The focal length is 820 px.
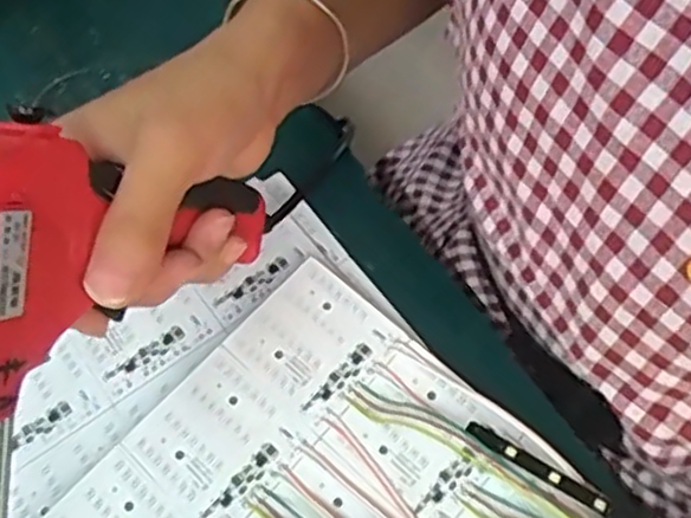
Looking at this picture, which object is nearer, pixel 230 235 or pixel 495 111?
pixel 495 111

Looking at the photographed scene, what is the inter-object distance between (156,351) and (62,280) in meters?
0.108

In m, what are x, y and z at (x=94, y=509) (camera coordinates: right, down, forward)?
(-0.098, 0.097, 0.318)

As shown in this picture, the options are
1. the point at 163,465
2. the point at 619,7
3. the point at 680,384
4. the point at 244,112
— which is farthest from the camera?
the point at 163,465

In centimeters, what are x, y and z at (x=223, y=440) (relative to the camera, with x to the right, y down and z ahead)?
(-5.0, 7.3, 33.3)

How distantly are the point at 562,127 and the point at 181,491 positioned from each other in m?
0.197

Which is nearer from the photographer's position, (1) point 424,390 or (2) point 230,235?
(2) point 230,235

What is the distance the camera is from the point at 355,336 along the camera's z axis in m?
0.356

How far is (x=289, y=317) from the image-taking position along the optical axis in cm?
35.6

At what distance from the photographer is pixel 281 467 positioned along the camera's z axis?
0.329 metres

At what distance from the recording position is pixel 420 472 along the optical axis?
332 mm

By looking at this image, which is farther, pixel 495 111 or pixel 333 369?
pixel 333 369

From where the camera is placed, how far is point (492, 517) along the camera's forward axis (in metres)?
0.326

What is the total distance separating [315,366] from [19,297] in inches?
5.61

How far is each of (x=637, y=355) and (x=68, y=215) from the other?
7.15 inches

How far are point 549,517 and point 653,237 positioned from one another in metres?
0.135

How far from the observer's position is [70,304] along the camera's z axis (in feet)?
0.849

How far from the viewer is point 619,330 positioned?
26.4cm

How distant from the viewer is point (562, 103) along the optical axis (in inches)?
9.73

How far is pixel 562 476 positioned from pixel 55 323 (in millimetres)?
190

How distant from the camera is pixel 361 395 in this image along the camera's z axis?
34.4 cm

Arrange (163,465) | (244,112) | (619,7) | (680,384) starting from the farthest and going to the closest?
1. (163,465)
2. (244,112)
3. (680,384)
4. (619,7)

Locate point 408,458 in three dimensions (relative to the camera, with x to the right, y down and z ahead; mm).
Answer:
(24, 77, 334)
